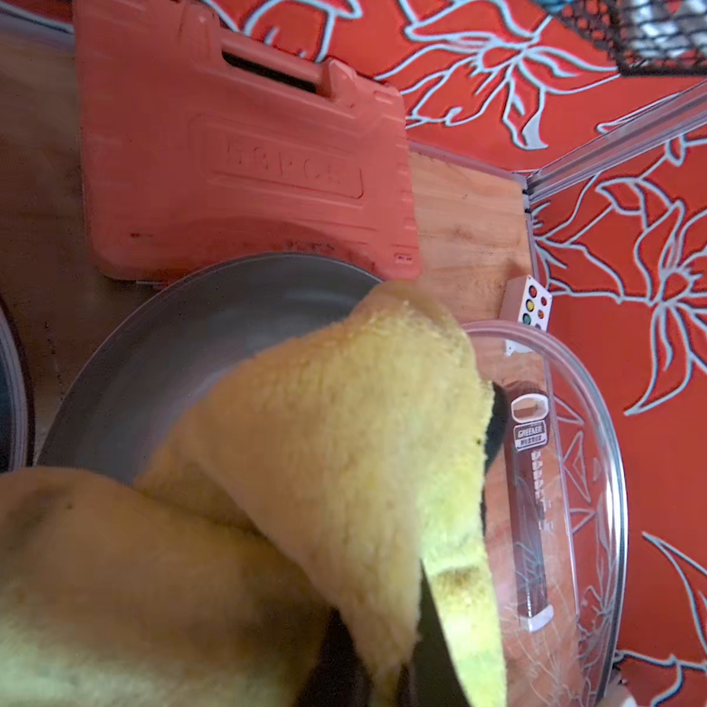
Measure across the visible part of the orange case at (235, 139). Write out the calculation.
Real size ≈ 26.7 cm
Edge pixels: (81, 140), (405, 138)
Apparent size = √((405 - 81)² + (140 - 138)²) = 324 px
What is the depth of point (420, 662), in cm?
6.4
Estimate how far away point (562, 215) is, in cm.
65.3
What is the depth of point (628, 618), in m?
0.607
